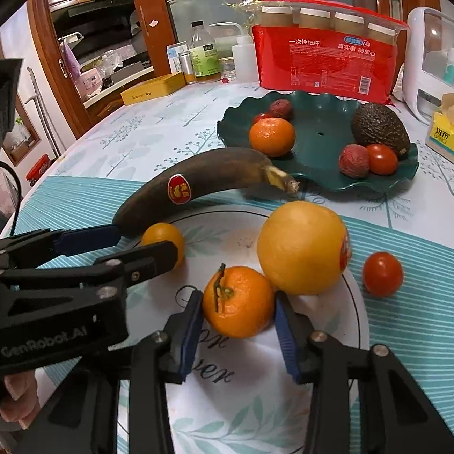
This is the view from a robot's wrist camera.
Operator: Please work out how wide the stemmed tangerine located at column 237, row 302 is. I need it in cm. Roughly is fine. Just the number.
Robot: 4
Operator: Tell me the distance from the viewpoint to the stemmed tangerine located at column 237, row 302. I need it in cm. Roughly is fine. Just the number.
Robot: 10
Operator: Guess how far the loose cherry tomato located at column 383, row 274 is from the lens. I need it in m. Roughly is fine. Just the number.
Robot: 0.10
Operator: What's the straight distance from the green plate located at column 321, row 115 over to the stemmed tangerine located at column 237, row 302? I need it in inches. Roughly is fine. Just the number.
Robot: 11
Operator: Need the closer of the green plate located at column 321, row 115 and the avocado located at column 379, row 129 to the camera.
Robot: avocado
